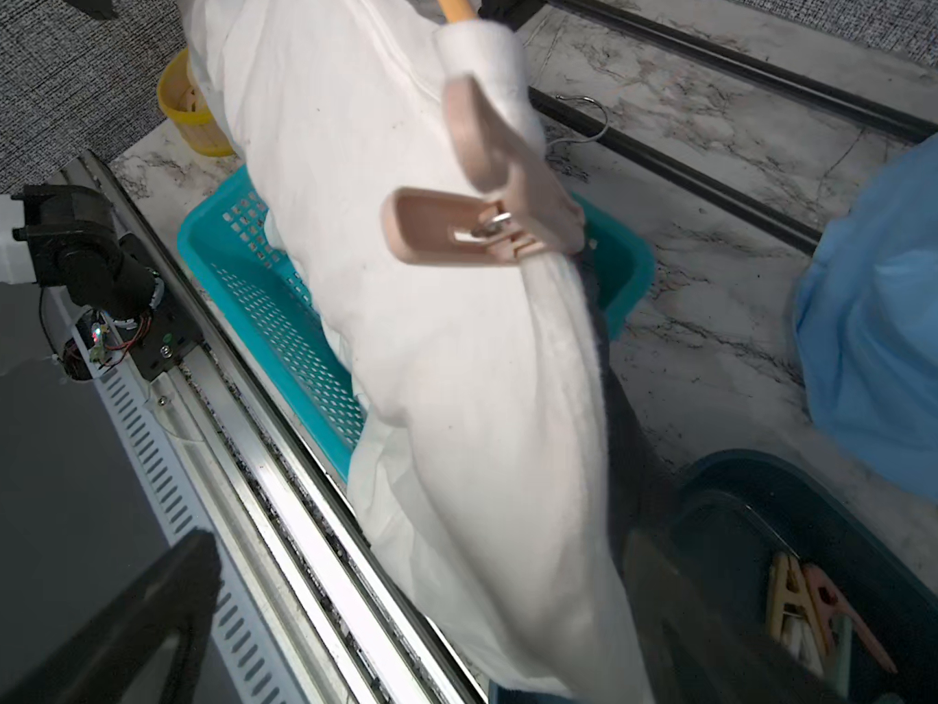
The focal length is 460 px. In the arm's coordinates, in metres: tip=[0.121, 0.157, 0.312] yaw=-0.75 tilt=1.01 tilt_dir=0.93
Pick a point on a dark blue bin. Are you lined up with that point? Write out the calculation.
Dark blue bin: pixel (936, 617)
Where the gripper would land, going straight down: (494, 584)
Error right in the image ~ 0.241 m
Error up in the image ~ -0.014 m
Image right, in the arm's axes = (cos(yaw), sin(yaw)) = (cos(-0.75), sin(-0.75)) = (0.732, -0.682)
Image up, in the arm's axes = (-sin(yaw), cos(yaw)) = (0.682, 0.732)
Move = error right * image right + error up * image up = 0.241 * (0.732, -0.682) + (-0.014) * (0.682, 0.732) = (0.167, -0.175) m
Target = tip + move = (0.121, 0.157) + (0.167, -0.175) = (0.288, -0.018) m
Distance to move = sqrt(0.167**2 + (-0.175)**2) = 0.242 m
Lined up (within 0.02 m)? 0.242 >= 0.02, so no
